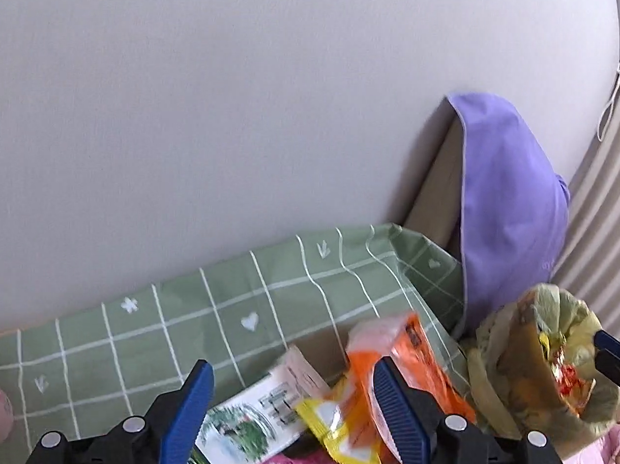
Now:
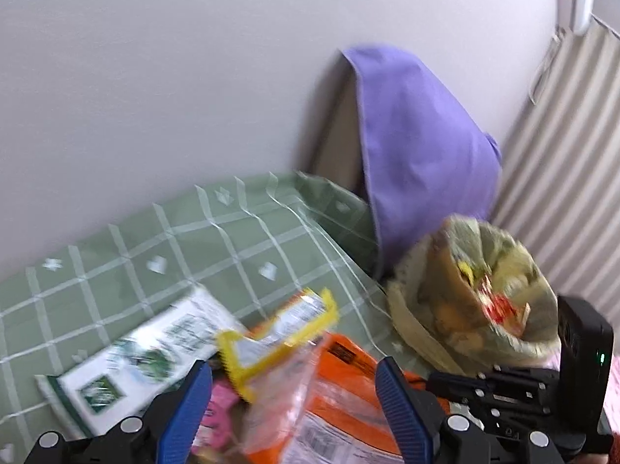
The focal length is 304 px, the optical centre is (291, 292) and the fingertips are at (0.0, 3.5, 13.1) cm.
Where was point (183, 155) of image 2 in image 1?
[284, 201]
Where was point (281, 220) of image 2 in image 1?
[378, 278]
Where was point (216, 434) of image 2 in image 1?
out of view
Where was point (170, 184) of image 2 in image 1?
[269, 232]
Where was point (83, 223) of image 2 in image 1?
[171, 264]
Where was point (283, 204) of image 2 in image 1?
[379, 260]
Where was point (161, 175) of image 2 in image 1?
[259, 220]
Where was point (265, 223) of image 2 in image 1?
[362, 281]
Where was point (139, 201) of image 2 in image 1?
[236, 247]
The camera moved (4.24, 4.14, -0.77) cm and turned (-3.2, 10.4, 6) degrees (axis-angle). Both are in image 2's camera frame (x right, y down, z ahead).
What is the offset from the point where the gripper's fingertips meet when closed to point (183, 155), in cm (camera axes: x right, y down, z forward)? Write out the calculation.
In image 1: (284, 201)
Lens distortion: too large to triangulate
Depth by eye: about 26.6 cm
Right of the camera: about -10.7 cm
Down from the camera: about -13.6 cm
From the fingertips = (right, down, depth) - fingertips = (-10.7, -13.6, 26.6) - (0.0, 3.5, 13.1) = (-10.7, -17.1, 13.5) cm
If I closed now, would that point be between the fingertips? no
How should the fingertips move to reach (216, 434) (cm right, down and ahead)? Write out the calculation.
In image 1: out of view, so can't triangulate
Depth by eye: about 19.0 cm
Right of the camera: about -5.2 cm
Down from the camera: about 9.9 cm
From the fingertips = (right, down, depth) - fingertips = (-5.2, 9.9, 19.0) - (0.0, 3.5, 13.1) = (-5.2, 6.4, 5.9) cm
If I closed now, would that point be between the fingertips? no
